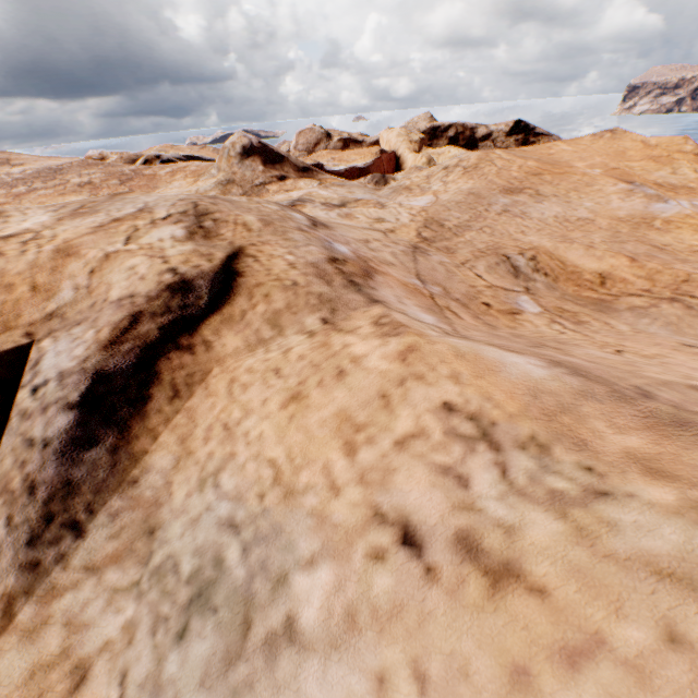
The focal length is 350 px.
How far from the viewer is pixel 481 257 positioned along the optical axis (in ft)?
25.1

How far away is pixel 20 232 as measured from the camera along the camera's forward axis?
5.56m

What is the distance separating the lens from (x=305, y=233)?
5.96 m

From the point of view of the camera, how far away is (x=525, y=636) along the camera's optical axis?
1535 millimetres

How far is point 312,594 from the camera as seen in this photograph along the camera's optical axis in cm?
222

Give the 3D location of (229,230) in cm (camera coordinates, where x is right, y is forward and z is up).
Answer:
(-193, 565, 192)

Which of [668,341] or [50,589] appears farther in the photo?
[668,341]

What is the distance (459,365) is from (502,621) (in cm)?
169

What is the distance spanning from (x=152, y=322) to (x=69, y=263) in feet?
6.42

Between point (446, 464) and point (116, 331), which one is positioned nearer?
point (446, 464)

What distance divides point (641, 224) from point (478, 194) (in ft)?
13.5

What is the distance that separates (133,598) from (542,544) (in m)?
3.16

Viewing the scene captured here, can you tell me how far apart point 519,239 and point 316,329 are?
6601mm

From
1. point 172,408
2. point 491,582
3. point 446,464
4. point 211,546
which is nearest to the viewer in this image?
point 491,582

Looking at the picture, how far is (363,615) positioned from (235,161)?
72.9 ft

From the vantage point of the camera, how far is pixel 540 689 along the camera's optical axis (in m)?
1.40

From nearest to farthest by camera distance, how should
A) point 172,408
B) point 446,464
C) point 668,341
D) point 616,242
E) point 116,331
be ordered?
1. point 446,464
2. point 172,408
3. point 116,331
4. point 668,341
5. point 616,242

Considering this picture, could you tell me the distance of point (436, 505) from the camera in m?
2.18

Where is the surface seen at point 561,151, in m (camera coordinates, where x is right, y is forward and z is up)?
(7.66, 12.60, 7.15)

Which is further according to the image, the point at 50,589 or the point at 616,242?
the point at 616,242

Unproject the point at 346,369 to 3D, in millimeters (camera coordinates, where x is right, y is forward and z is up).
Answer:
(-25, 3223, -186)

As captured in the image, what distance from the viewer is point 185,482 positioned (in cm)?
329

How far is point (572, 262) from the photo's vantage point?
7629 mm
